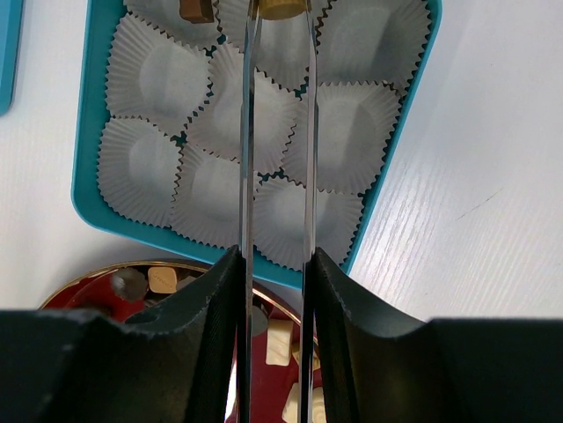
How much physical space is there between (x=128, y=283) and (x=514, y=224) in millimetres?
292

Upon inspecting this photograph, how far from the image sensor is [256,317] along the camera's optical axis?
0.269 meters

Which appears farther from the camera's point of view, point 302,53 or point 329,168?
point 329,168

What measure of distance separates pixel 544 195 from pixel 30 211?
397 mm

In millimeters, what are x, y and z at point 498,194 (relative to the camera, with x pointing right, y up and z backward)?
(152, 12, -242)

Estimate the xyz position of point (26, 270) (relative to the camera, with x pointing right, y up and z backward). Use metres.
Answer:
(-0.226, -0.052, -0.301)

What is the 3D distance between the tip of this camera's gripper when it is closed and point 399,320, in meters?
0.081

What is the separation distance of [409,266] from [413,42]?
15.6 cm

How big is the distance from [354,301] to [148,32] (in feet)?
0.710

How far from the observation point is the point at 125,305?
292 millimetres

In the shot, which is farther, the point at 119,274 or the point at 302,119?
the point at 119,274

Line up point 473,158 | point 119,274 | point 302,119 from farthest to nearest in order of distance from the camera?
1. point 119,274
2. point 473,158
3. point 302,119

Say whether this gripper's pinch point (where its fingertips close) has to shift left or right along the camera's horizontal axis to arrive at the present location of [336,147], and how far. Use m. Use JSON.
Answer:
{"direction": "right", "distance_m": 0.040}

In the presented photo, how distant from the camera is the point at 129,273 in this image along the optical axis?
26.9 centimetres

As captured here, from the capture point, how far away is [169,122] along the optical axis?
22.5cm

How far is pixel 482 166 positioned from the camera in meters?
0.238

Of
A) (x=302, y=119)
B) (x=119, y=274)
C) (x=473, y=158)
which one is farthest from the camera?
(x=119, y=274)

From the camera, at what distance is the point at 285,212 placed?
0.840ft

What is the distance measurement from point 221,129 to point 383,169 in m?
0.115

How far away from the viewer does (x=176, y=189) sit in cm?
22.8

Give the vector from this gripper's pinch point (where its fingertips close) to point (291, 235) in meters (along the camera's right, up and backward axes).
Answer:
(0.009, 0.000, -0.110)

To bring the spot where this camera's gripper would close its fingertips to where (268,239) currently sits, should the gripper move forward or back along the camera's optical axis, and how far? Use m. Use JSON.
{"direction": "forward", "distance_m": 0.096}

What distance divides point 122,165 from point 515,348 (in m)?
0.266

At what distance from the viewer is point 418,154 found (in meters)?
0.240

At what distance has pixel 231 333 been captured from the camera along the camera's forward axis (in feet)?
0.335

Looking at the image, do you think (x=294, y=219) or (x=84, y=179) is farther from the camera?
(x=294, y=219)

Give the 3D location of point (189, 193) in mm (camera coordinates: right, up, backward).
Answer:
(-67, 13, -249)
